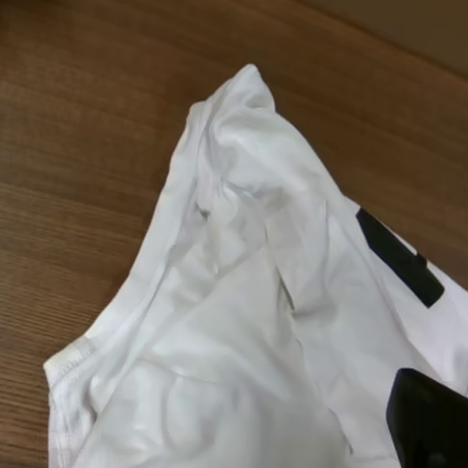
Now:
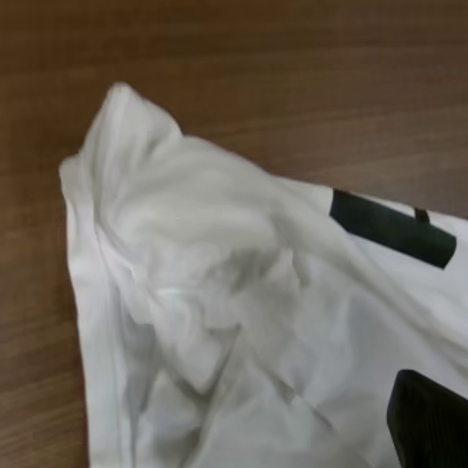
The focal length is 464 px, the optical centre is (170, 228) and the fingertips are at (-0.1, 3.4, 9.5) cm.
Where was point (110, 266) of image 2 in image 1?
[198, 166]
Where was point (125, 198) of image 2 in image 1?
[231, 118]
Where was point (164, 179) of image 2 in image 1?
[258, 122]
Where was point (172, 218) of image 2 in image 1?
[251, 149]
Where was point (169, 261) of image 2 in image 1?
[240, 166]
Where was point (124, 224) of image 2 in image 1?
[222, 135]
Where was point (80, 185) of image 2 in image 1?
[201, 114]
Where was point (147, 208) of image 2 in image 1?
[239, 134]
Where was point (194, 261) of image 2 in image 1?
[255, 176]
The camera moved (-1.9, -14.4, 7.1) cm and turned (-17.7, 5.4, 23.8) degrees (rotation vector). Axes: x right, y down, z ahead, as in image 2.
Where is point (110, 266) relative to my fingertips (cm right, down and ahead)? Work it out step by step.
Match in image 1: (198, 166)
Lens distortion: small
Corrected for the turn = (198, 166) rotated by (17.7, -5.4, -23.8) degrees = (94, 15)
Disparity in y = 15 − 266 = -251 px
Pixels from centre = 15 − 228 = -213 px
Depth = (focal length × move down − pixels from centre × move ahead) / disparity = (464 × (-14.4) − (-213) × 7.1) / (-251) = (-6681.6 − (-1512.3)) / (-251) = -5169.3 / (-251) = 20.6 cm
Right of the camera = (x − centre x) × depth / focal length = (110 − 170) × 20.6 / 464 = -2.7 cm
Down from the camera = (y − centre y) × depth / focal length = (266 − 228) × 20.6 / 464 = 1.7 cm
From the fingertips = (right, down, depth) − fingertips = (-2.7, 1.7, 20.6) − (-0.1, 3.4, 9.5) = (-2.6, -1.7, 11.1) cm
Between the fingers? no
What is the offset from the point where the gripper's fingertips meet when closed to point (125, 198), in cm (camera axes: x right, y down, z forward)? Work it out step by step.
Match in image 1: (231, 118)
Lens distortion: small
Corrected for the turn = (231, 118) rotated by (17.7, -5.4, -23.8) degrees = (105, -55)
Disparity in y = -55 − 198 = -253 px
Pixels from centre = -55 − 228 = -283 px
Depth = (focal length × move down − pixels from centre × move ahead) / disparity = (464 × (-14.4) − (-283) × 7.1) / (-253) = (-6681.6 − (-2009.3)) / (-253) = -4672.3 / (-253) = 18.5 cm
Right of the camera = (x − centre x) × depth / focal length = (125 − 170) × 18.5 / 464 = -1.8 cm
Down from the camera = (y − centre y) × depth / focal length = (198 − 228) × 18.5 / 464 = -1.2 cm
From the fingertips = (right, down, depth) − fingertips = (-1.8, -1.2, 18.5) − (-0.1, 3.4, 9.5) = (-1.7, -4.6, 9.0) cm
Between the fingers? no
